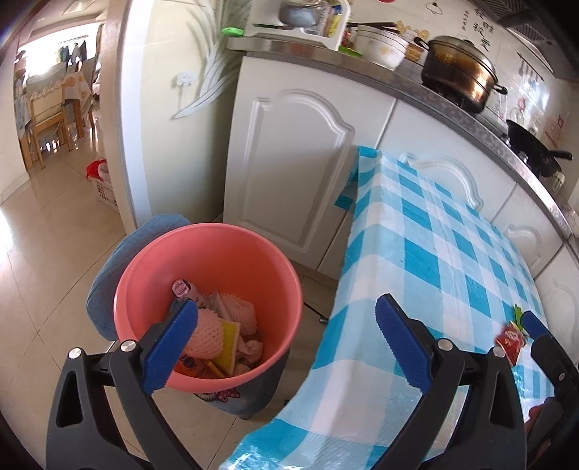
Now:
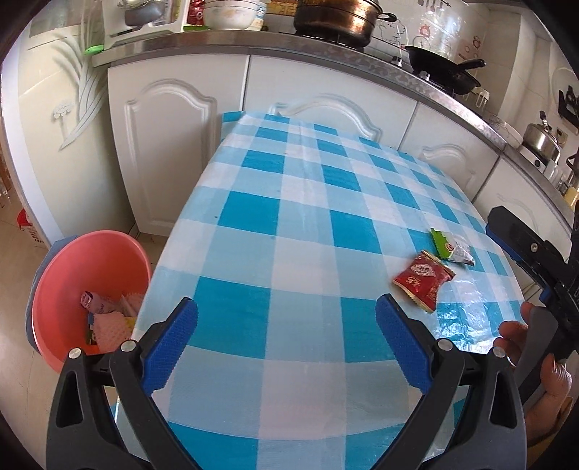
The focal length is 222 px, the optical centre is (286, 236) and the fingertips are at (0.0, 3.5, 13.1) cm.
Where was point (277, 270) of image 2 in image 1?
[445, 319]
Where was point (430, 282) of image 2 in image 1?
[516, 345]
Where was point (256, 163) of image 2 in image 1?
[412, 215]
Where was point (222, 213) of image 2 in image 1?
[405, 258]
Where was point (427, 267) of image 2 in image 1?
[515, 334]
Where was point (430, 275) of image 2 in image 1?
[516, 340]
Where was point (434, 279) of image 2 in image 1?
[518, 344]
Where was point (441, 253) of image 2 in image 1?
[518, 325]
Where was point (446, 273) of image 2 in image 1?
[523, 341]
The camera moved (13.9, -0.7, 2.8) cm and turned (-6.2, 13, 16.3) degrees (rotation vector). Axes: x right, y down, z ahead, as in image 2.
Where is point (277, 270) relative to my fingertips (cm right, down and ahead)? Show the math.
Same point in image 1: (445, 319)
Lens distortion: too large to triangulate
Estimated depth ≈ 18.1 cm
Right of the camera = (x - centre x) * depth / focal length = (277 - 286) * 18.1 / 222 = -0.7 cm
Down from the camera = (y - centre y) * depth / focal length = (270 - 236) * 18.1 / 222 = 2.8 cm
From the fingertips = (right, down, depth) - fingertips = (-0.7, 2.8, 18.1) - (0.0, 3.5, 13.1) = (-0.7, -0.7, 5.0) cm
Between the fingers? no
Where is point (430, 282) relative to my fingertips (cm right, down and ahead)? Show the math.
Same point in image 1: (516, 345)
Lens distortion: too large to triangulate
Estimated depth ≈ 18.1 cm
Right of the camera ≈ 14.1 cm
Down from the camera ≈ 4.6 cm
From the fingertips = (right, down, depth) - fingertips = (14.1, 4.6, 18.1) - (0.0, 3.5, 13.1) = (14.1, 1.1, 5.0) cm
Between the fingers? no
